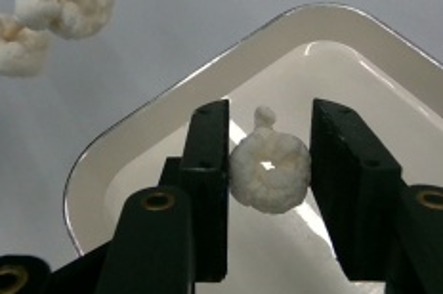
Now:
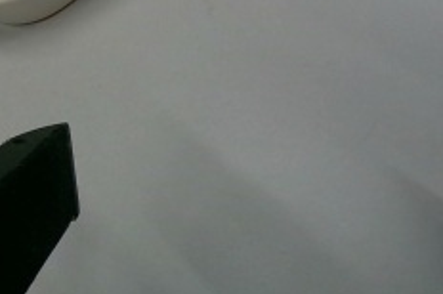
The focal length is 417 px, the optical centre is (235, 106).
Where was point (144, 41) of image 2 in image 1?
out of view
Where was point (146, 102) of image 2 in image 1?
out of view
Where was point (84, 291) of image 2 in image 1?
out of view
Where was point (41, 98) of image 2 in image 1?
out of view
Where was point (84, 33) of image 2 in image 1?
out of view
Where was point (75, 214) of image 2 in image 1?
on the gripper
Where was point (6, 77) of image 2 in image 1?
out of view
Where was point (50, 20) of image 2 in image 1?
out of view
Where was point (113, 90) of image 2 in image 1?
out of view
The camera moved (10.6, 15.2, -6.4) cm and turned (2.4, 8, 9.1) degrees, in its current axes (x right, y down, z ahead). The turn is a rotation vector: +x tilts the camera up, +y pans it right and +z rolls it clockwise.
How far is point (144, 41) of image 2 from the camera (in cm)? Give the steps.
In image 1: out of view, so can't triangulate
Estimated depth: about 15.8 cm
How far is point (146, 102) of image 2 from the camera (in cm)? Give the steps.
In image 1: out of view, so can't triangulate
Estimated depth: about 14.2 cm
